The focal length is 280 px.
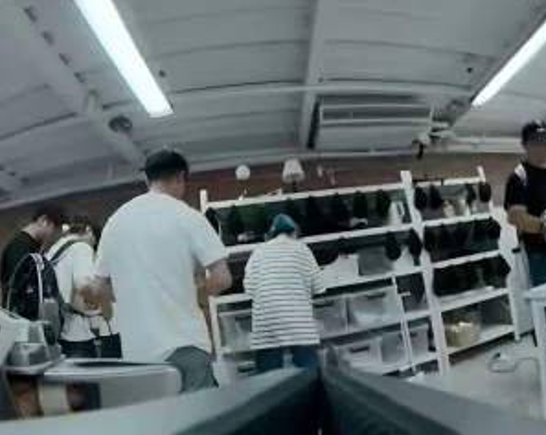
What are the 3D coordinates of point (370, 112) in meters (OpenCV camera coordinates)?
(1.014, -1.145, 2.754)

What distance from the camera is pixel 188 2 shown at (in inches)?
67.59

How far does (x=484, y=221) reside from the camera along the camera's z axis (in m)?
2.449

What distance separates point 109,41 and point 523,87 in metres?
4.316

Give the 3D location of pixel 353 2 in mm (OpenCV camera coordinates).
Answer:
(543, -1648, 1753)

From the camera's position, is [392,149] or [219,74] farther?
[392,149]

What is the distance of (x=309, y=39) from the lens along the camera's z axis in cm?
198.1

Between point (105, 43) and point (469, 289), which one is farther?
point (469, 289)

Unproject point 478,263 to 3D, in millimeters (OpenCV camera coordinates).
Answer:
(2168, 483, 2403)

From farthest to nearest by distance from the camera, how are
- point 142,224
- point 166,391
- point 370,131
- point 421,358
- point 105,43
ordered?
1. point 370,131
2. point 421,358
3. point 105,43
4. point 142,224
5. point 166,391

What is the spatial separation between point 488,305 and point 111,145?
16.609 ft

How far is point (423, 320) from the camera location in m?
2.317

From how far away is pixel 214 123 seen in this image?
3154mm

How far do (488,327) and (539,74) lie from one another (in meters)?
3.207

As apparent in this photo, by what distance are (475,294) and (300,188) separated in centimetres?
227.7

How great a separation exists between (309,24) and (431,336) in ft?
9.970

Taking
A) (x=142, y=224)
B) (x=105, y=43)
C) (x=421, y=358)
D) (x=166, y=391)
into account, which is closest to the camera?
(x=166, y=391)

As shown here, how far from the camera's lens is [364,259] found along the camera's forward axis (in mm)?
2439

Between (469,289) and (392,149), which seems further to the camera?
(392,149)

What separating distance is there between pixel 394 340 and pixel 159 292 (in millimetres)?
2069

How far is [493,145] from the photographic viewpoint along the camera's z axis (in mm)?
3214

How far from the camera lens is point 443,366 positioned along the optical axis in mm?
2109

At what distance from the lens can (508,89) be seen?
256.9 centimetres
